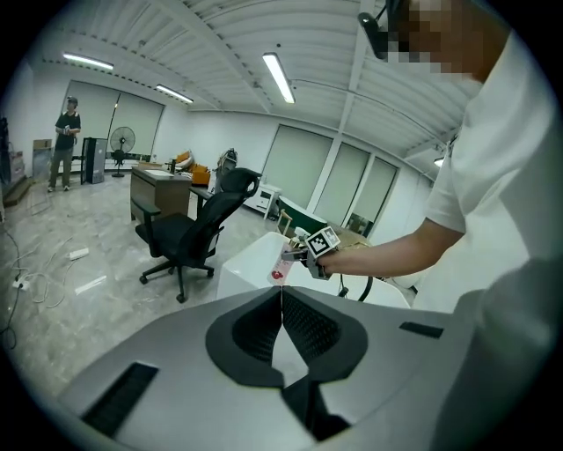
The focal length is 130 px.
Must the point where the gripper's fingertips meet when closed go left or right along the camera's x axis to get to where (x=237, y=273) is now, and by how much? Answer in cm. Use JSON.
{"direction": "left", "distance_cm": 22.8}

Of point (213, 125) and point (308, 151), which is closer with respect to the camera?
point (308, 151)

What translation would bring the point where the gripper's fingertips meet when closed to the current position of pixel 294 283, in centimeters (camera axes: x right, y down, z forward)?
(6.6, 28.2, 61.3)

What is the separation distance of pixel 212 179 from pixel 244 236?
278.7 centimetres

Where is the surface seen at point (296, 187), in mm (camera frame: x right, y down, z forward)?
(385, -975, 3383)

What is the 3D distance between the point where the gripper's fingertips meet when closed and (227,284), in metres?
0.698

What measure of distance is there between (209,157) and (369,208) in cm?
495.9

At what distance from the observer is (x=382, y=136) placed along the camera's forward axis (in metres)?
2.229

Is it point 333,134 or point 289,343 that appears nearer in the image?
point 289,343

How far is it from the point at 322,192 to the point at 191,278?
10.338 ft

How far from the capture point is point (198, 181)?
3.739m

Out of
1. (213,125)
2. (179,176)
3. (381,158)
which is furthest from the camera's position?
(213,125)

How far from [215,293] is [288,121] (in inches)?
154.33

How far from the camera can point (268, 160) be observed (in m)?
3.390

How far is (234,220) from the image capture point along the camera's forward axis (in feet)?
8.289

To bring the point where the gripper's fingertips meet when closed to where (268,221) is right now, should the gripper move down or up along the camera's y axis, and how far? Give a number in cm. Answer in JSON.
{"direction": "up", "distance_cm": 12.6}

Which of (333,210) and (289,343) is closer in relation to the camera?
(289,343)

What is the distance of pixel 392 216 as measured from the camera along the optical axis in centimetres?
274.8

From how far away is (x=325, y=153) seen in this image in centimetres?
299.5

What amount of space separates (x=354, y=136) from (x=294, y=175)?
175.5cm

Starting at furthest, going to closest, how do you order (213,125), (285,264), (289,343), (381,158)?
(213,125), (381,158), (289,343), (285,264)

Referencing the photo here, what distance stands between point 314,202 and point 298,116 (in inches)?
86.94

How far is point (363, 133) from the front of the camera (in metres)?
2.470

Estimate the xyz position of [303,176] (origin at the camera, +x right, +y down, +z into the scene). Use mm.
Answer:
(557, -1228, 3271)

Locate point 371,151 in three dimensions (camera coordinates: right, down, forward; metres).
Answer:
(2.205, -1.796, 2.644)

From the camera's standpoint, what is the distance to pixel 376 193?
9.432ft

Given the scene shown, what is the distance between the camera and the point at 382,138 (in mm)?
2324
